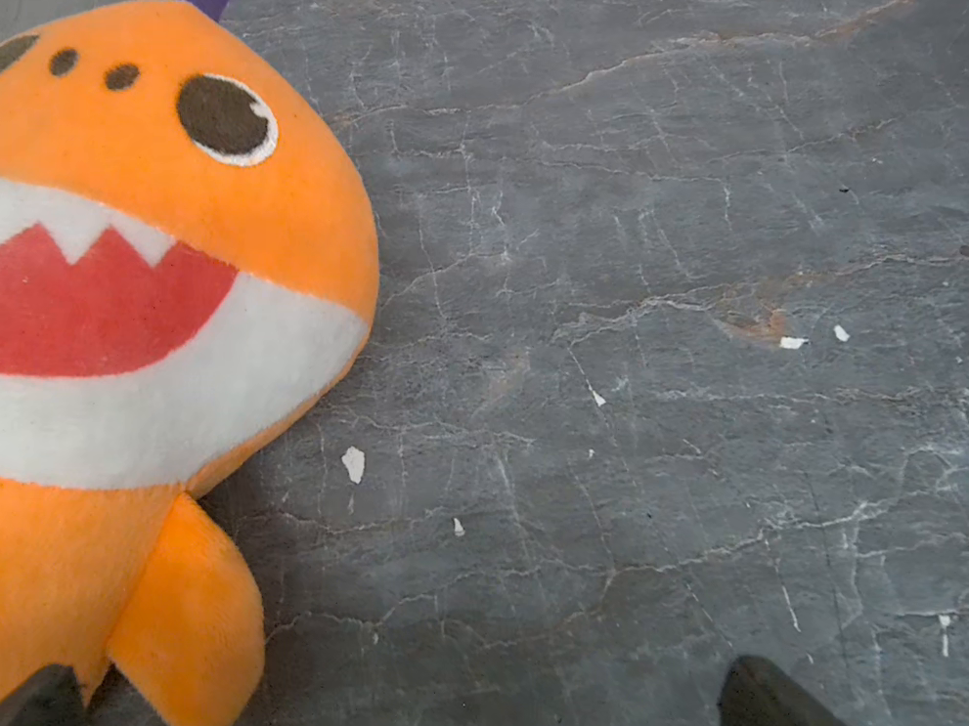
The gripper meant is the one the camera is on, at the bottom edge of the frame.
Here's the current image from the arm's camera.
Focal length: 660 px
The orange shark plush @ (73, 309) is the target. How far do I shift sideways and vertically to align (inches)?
left 2.3in, up 1.5in
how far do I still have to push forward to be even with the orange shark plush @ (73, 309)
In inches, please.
2.0in
